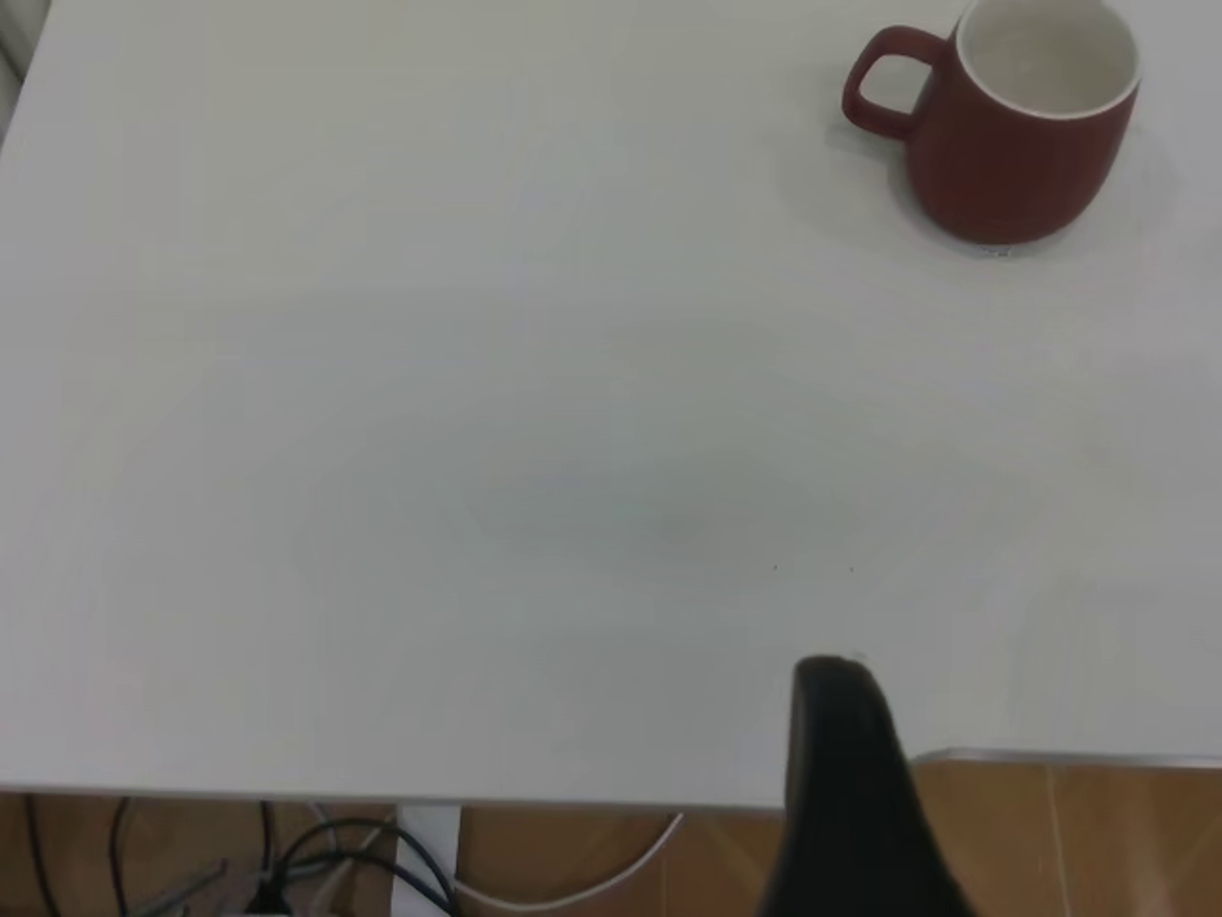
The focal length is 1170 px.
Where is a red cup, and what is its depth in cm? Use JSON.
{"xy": [1012, 134], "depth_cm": 49.8}
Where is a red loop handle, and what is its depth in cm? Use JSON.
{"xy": [905, 42], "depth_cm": 52.9}
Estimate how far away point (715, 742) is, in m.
0.48
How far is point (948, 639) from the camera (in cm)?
49.3
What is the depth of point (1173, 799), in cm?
125.5
